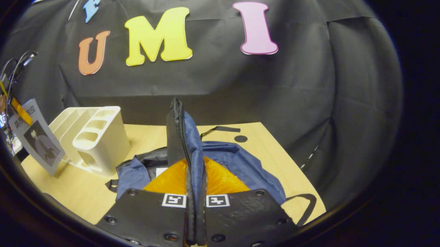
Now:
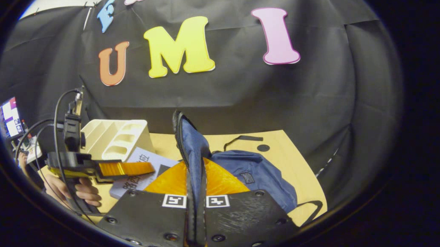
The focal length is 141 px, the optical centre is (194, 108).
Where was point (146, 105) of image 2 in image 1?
[122, 94]
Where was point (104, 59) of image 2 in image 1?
[84, 48]
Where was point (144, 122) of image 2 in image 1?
[117, 108]
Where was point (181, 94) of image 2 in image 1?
[156, 82]
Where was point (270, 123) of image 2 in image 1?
[247, 114]
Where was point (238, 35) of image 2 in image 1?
[218, 26]
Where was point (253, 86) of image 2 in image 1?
[230, 75]
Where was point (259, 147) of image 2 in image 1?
[236, 138]
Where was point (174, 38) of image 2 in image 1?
[154, 27]
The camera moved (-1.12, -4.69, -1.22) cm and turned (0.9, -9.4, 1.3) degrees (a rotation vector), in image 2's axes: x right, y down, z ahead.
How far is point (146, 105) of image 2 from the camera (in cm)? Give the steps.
Same point in image 1: (122, 94)
Lens distortion: too large to triangulate
Depth by eye ~ 75.6 cm
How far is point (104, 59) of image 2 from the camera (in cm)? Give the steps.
Same point in image 1: (84, 48)
Lens distortion: too large to triangulate
Depth by eye ~ 80.5 cm
